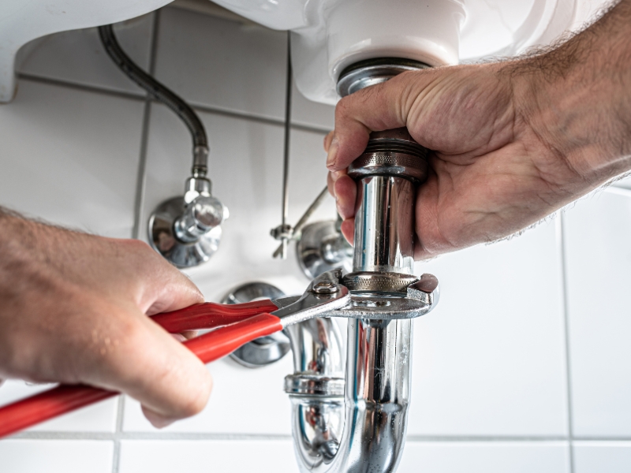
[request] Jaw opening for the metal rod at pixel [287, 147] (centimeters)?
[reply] I'd estimate 0.4 cm.
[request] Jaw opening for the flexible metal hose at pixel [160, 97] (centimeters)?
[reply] I'd estimate 1.1 cm.
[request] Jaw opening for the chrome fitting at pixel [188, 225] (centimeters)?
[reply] I'd estimate 5.4 cm.
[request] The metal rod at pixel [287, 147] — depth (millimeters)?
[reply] Its depth is about 712 mm.
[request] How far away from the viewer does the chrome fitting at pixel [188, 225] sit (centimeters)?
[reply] Around 64.5 cm.
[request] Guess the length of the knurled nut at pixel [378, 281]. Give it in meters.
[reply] I'd say 0.045 m.
